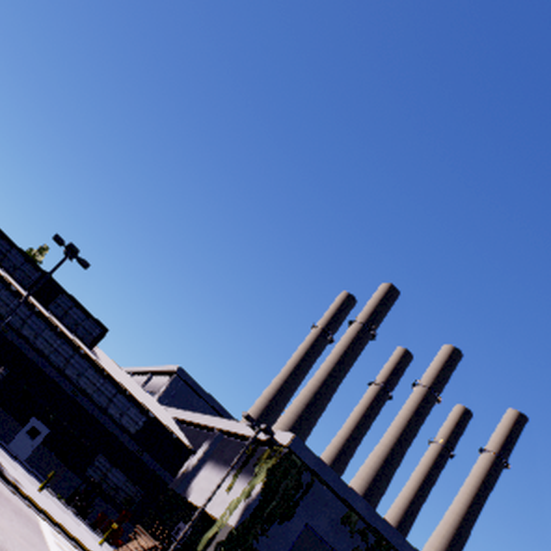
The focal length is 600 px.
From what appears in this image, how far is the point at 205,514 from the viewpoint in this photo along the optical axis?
38.8 m

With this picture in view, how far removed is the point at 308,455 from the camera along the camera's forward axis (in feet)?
110

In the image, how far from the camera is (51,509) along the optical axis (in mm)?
25615

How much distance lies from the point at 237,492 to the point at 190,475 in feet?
22.7

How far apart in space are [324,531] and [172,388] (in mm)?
30298

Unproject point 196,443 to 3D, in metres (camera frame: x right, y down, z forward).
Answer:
(-6.39, 12.71, 45.20)

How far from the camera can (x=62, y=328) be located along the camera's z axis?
38.3m

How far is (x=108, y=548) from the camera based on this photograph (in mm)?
33081

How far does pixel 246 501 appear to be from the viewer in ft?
107

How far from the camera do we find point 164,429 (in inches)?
1581

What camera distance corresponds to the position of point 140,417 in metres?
39.6

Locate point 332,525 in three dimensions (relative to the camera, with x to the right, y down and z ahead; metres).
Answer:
(2.70, 13.85, 34.83)

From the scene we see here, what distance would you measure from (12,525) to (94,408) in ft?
71.2

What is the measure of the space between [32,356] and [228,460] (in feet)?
47.2

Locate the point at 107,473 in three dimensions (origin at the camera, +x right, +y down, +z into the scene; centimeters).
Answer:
(-1128, 1298, 3808)

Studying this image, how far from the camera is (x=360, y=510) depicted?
34471 millimetres
